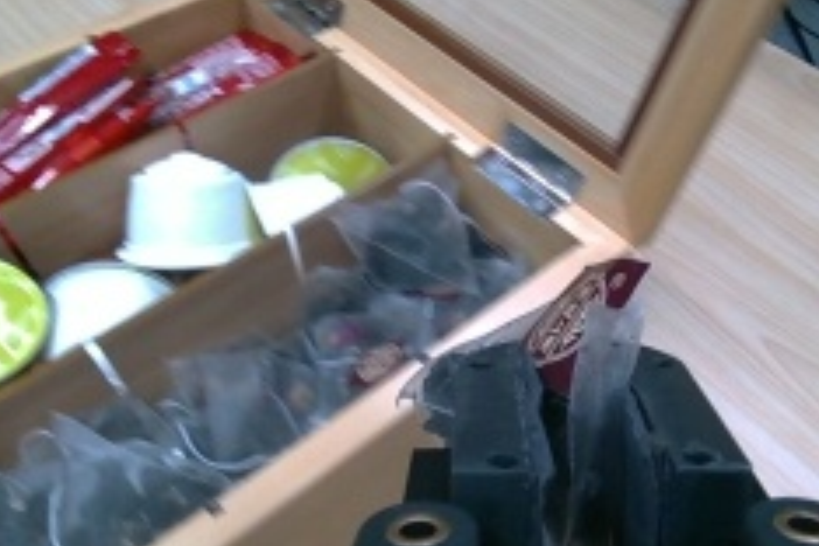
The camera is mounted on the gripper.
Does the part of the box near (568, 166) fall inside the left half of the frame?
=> no
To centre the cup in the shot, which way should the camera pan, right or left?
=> left
